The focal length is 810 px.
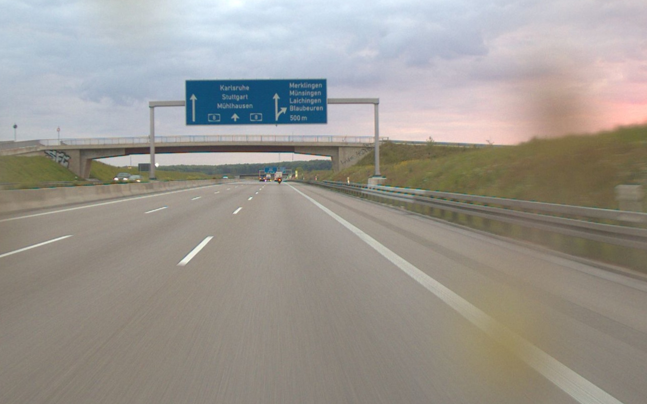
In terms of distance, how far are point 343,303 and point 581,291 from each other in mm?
3523

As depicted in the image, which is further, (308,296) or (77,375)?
(308,296)

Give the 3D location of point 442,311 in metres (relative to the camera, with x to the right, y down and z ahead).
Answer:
(1.36, 1.19, 9.28)

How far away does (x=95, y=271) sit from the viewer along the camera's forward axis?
12.8 meters

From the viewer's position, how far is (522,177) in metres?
33.7

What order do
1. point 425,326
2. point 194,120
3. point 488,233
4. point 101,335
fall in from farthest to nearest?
point 194,120 → point 488,233 → point 425,326 → point 101,335

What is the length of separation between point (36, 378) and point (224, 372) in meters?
1.42

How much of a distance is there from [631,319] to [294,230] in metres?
14.1

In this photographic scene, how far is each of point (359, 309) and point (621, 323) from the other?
282cm

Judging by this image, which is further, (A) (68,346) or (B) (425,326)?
(B) (425,326)

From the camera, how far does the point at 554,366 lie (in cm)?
668

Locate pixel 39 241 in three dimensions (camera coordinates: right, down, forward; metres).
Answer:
(-6.49, 0.85, 18.23)

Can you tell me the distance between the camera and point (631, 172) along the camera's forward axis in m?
23.7

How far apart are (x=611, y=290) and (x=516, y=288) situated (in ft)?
4.38

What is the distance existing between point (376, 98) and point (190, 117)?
55.9ft

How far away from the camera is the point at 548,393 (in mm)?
5899

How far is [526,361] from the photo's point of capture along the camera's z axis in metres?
6.91

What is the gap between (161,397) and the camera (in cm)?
571

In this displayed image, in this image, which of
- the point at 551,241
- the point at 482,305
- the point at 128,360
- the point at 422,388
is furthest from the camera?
the point at 551,241

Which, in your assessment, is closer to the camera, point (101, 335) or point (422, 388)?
point (422, 388)

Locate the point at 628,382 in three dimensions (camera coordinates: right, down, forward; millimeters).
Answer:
(2298, 1293, 6210)

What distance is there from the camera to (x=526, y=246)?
1799 centimetres

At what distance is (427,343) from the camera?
7.52 metres
